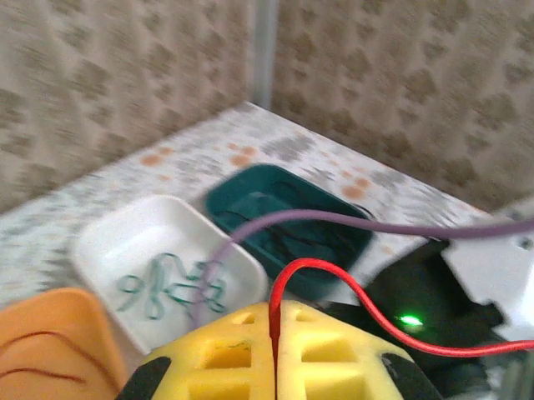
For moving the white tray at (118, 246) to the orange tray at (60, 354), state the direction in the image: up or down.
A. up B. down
B
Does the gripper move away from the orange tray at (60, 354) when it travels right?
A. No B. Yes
B
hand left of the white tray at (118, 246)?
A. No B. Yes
A
